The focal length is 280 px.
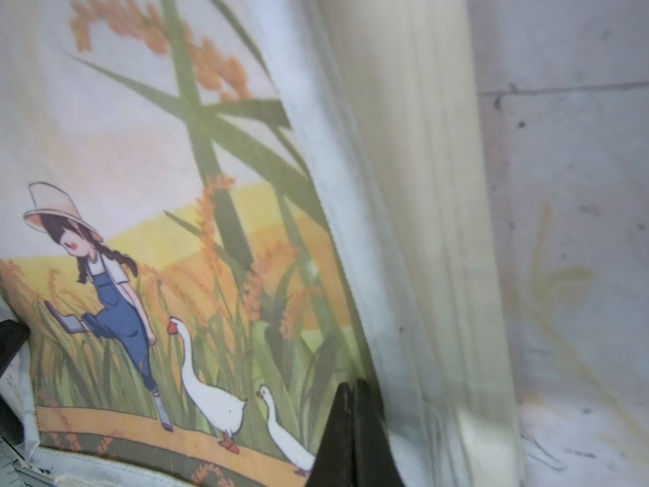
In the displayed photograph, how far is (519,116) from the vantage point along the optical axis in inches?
2.48

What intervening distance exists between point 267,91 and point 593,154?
7.9 cm

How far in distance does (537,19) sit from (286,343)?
4.53 inches

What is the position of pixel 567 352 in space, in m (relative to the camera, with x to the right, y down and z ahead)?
(0.072, 0.030, 0.076)

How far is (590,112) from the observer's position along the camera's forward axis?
0.057 metres

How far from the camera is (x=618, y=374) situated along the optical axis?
2.82 inches

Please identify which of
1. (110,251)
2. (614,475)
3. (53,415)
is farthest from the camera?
(53,415)

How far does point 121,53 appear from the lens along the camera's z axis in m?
0.084

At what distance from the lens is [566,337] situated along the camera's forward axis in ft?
0.245

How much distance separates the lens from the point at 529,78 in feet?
0.196

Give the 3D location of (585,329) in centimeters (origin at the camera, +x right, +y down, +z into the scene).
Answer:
(7.4, 2.3, 7.2)

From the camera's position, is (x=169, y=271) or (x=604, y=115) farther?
(x=169, y=271)

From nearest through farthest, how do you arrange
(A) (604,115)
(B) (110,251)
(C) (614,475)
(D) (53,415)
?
(A) (604,115) → (C) (614,475) → (B) (110,251) → (D) (53,415)

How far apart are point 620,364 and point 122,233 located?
178mm

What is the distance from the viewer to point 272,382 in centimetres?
12.1

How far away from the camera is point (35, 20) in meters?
0.093

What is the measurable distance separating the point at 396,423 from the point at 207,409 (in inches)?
3.93

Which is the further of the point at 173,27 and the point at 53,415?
the point at 53,415

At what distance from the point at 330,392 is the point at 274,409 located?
0.034 metres

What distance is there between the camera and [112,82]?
9.1cm

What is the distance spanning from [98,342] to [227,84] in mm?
174

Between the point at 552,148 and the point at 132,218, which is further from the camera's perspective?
the point at 132,218

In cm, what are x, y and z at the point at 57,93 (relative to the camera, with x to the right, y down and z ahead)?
(-9.1, -4.8, 10.3)
